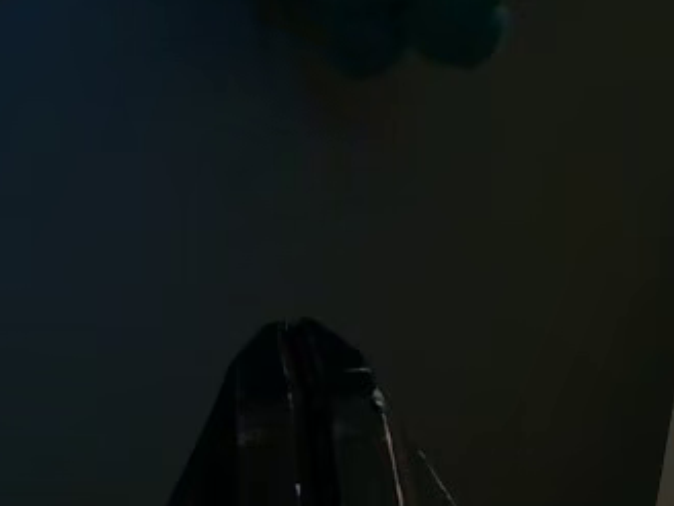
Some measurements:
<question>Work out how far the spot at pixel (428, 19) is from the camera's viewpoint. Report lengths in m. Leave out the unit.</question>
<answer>0.254</answer>
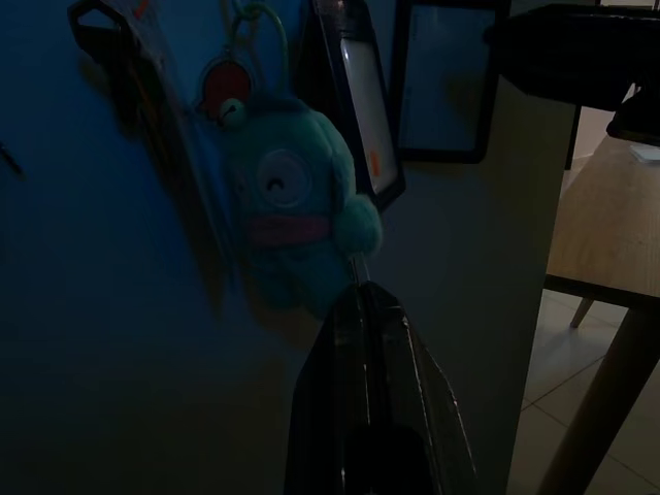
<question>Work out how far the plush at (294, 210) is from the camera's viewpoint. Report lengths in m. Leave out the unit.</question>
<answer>0.174</answer>
